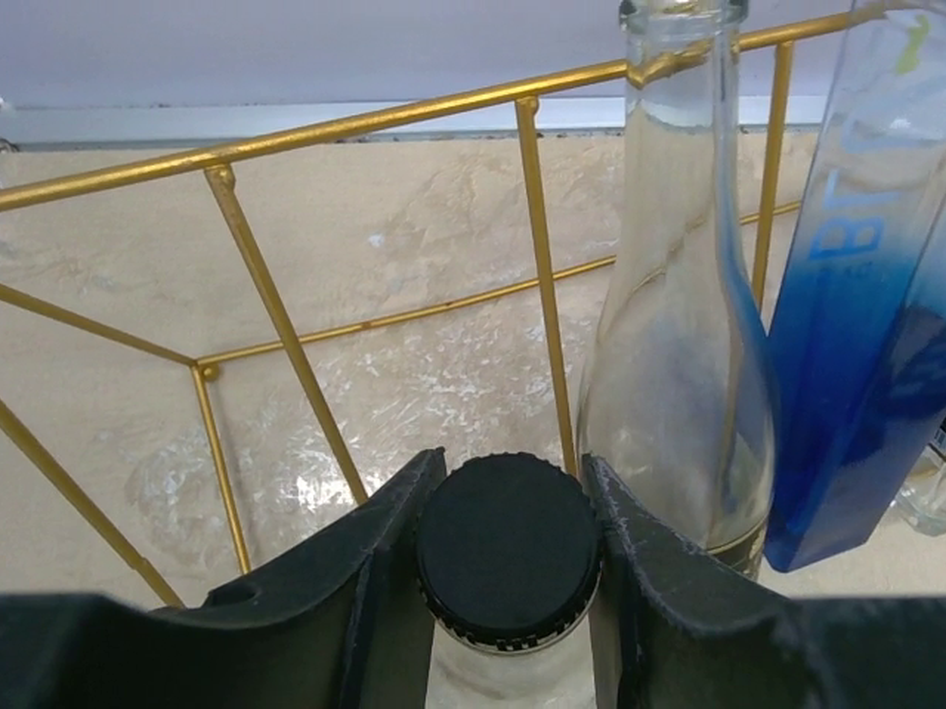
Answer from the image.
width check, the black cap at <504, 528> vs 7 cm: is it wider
Nope
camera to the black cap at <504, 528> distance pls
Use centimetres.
Looking through the camera, the black cap at <504, 528> is about 9.3 cm away.
